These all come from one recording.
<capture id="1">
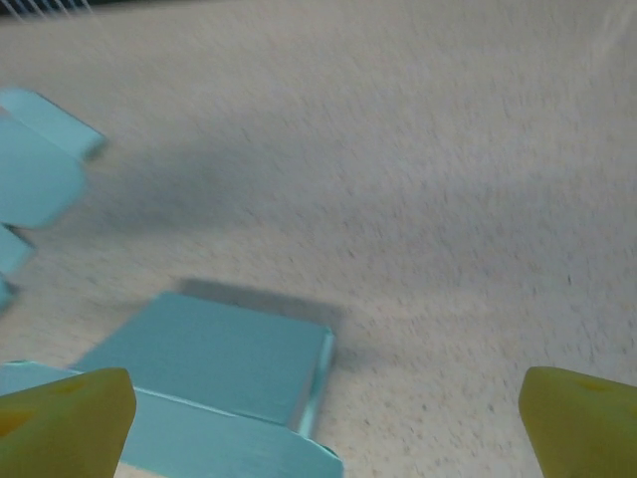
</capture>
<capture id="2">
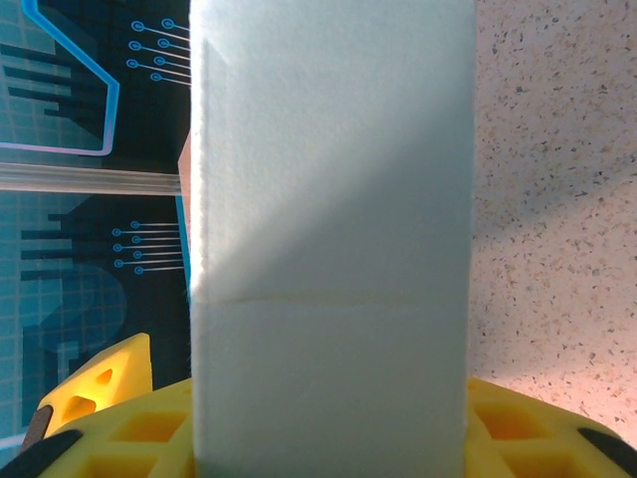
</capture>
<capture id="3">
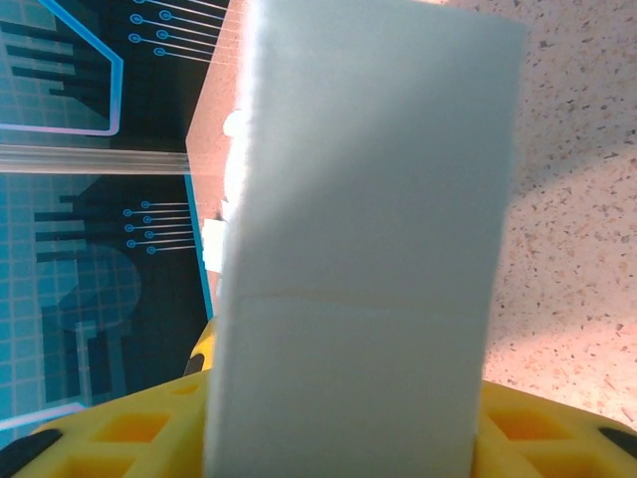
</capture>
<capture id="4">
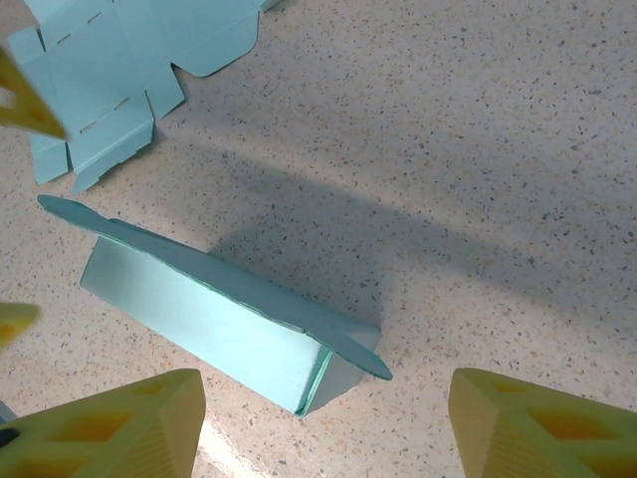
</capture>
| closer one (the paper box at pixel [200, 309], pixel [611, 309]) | the paper box at pixel [200, 309] |
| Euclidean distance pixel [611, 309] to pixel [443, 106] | 17.7 centimeters |
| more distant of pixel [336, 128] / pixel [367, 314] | pixel [336, 128] |
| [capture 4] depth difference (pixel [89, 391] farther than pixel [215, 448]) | 4.2 centimeters |
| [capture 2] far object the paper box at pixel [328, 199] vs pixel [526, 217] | pixel [526, 217] |
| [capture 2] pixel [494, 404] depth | 7.1 centimeters |
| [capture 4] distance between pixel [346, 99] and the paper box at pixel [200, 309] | 21.7 centimeters |
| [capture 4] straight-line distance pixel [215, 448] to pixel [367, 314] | 14.4 centimeters |
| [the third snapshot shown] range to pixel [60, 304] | 74.1 centimeters |
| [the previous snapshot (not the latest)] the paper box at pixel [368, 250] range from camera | 5.8 centimeters |
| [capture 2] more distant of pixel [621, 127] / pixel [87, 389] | pixel [621, 127] |
